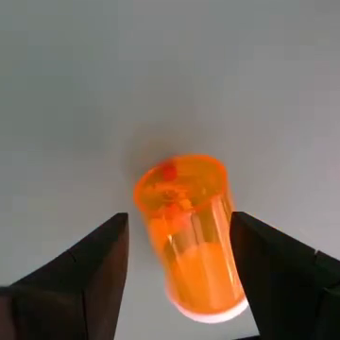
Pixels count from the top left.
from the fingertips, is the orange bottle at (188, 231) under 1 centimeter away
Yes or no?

No

